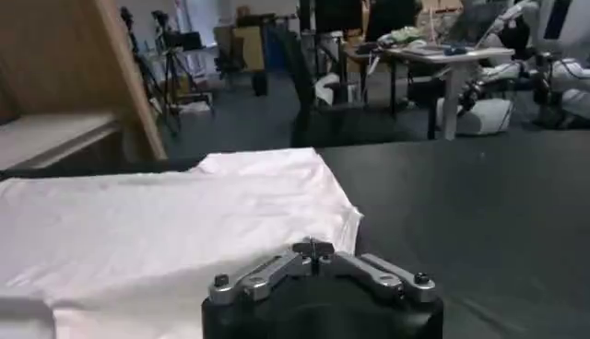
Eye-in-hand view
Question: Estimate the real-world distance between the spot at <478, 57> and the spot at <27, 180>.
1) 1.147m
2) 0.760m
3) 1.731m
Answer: 3)

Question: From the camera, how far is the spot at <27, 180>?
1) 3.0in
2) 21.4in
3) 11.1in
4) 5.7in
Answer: 2)

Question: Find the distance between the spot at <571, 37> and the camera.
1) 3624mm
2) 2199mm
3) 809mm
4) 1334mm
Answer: 4)

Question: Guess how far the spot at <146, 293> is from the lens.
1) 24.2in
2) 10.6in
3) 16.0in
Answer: 2)

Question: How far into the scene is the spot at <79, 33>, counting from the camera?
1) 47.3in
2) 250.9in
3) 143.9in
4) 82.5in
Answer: 1)

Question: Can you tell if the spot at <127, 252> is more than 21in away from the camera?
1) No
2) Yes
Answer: 1)

